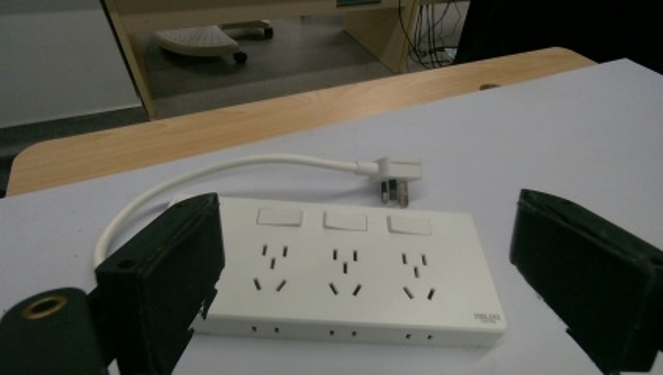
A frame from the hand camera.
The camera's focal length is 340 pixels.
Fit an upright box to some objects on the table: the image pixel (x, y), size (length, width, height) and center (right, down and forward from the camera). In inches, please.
1. white power strip: [291, 271]; [6.8, 3.3, 1.1]; [0.5, 2.1, 8.7] in

